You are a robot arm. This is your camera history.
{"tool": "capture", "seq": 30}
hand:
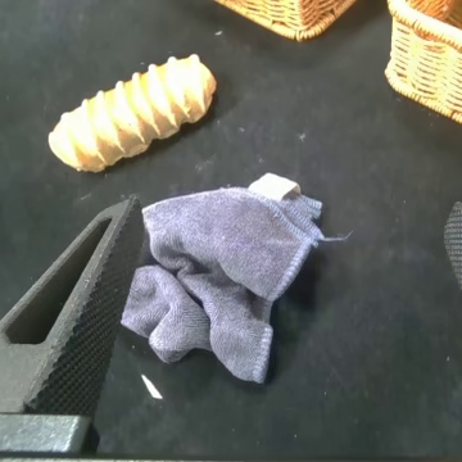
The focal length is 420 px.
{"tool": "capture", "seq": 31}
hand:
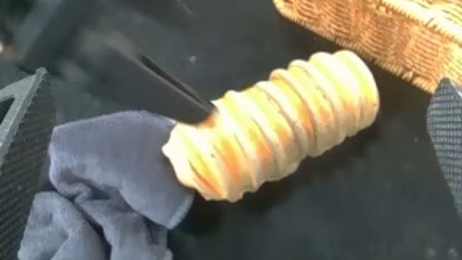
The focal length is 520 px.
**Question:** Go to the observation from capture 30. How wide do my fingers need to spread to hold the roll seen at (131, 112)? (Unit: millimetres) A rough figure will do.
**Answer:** 59 mm

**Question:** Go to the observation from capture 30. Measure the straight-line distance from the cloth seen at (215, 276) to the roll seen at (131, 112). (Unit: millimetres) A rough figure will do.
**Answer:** 166 mm

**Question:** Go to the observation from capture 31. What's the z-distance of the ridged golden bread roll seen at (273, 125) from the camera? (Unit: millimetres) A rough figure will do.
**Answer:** 299 mm

